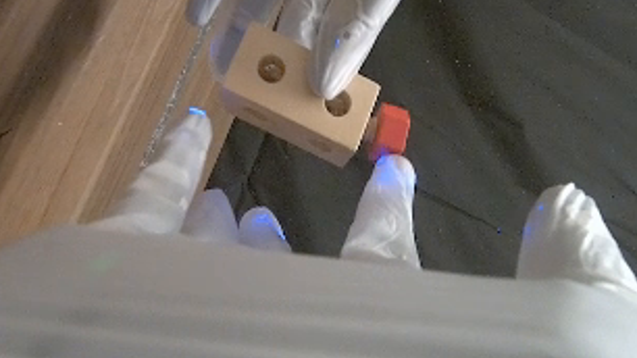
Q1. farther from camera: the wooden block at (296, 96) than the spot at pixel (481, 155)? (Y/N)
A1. N

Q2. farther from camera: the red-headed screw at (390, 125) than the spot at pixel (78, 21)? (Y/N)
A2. N

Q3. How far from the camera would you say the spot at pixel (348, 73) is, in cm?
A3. Roughly 18.5 cm.

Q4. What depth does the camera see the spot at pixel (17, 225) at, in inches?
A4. 11.0 in from the camera.

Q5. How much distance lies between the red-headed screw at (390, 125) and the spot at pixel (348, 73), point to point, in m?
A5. They're about 0.028 m apart.

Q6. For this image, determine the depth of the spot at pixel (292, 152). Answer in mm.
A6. Maybe 721 mm.

